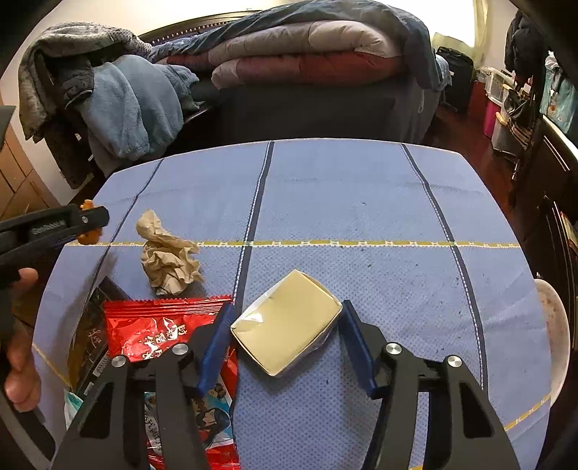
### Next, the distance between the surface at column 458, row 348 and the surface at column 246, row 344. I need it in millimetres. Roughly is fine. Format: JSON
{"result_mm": 131}

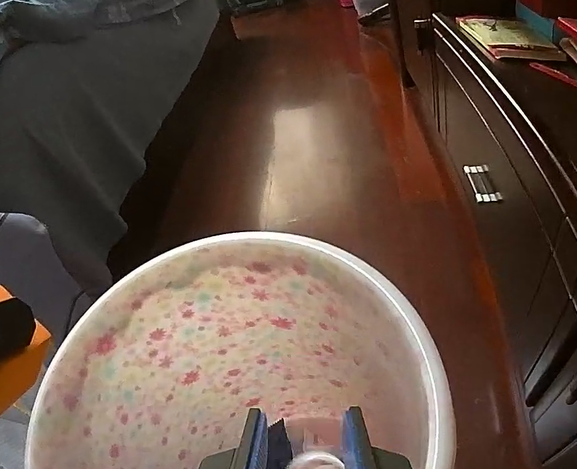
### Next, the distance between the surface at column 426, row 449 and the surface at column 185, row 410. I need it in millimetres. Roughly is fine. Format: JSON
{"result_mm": 226}

